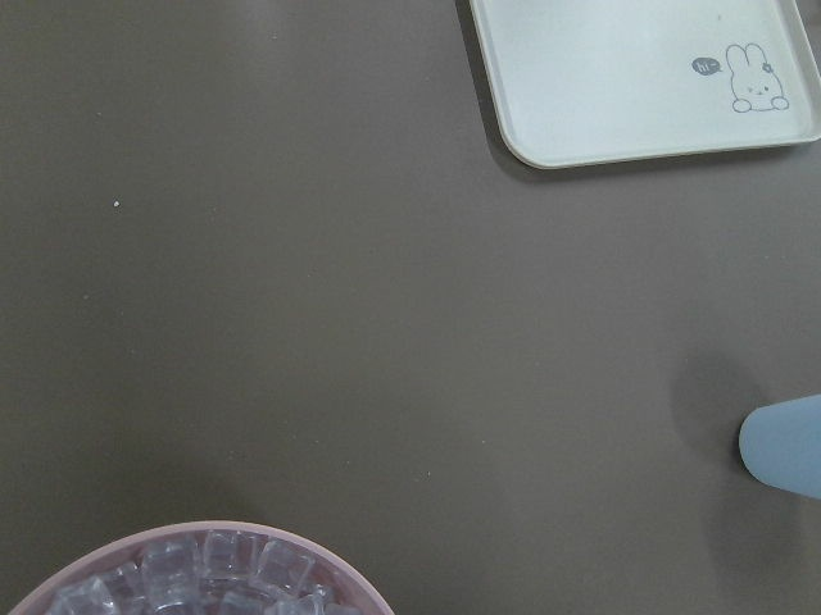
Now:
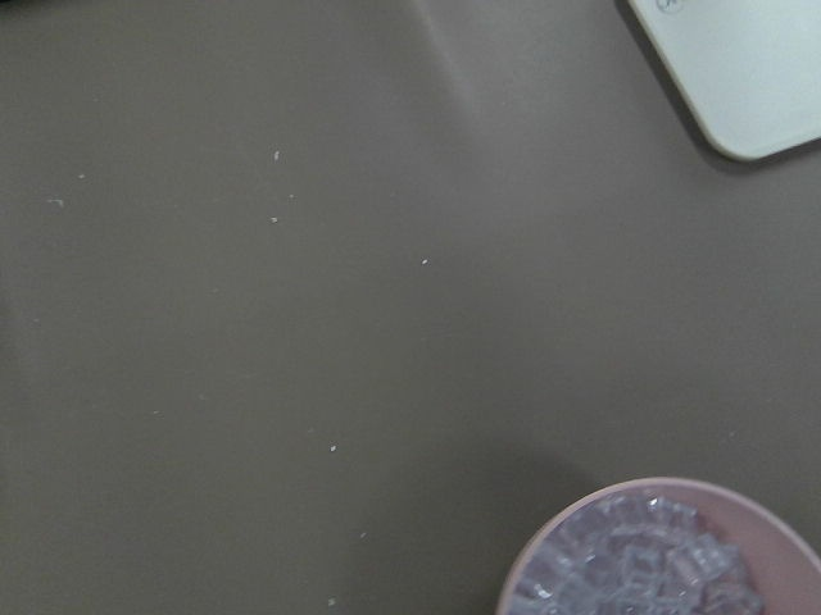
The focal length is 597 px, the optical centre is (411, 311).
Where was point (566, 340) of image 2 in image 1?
[269, 328]
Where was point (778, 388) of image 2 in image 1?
[499, 426]
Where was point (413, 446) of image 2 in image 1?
[37, 422]
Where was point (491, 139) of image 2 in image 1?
[245, 75]
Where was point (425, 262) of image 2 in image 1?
[117, 203]
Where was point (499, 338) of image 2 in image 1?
[186, 312]
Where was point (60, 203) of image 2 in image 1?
out of view
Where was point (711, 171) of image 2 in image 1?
[494, 170]
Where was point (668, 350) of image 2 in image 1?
[388, 361]
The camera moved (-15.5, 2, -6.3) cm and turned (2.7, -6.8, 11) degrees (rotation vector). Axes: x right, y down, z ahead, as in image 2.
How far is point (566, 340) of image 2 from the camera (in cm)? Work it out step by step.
In image 1: (269, 328)
Lens distortion: small
Corrected for the turn = (269, 328) rotated by (-2.7, 6.8, -11) degrees = (350, 375)
Disparity in x = 350 - 566 = -216 px
Pixels from centre = 350 - 411 = -61 px
Depth = (focal length * move right - pixels from centre * move ahead) / disparity = (597 * (-15.5) - (-61) * (-6.3)) / (-216) = (-9253.5 - 384.3) / (-216) = -9637.8 / (-216) = 44.6 cm
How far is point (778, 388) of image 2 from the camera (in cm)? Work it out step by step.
In image 1: (499, 426)
Lens distortion: small
Corrected for the turn = (499, 426) rotated by (-2.7, 6.8, -11) degrees = (598, 432)
Disparity in x = 598 - 778 = -180 px
Pixels from centre = 598 - 411 = 187 px
Depth = (focal length * move right - pixels from centre * move ahead) / disparity = (597 * (-15.5) - 187 * (-6.3)) / (-180) = (-9253.5 - (-1178.1)) / (-180) = -8075.4 / (-180) = 44.9 cm
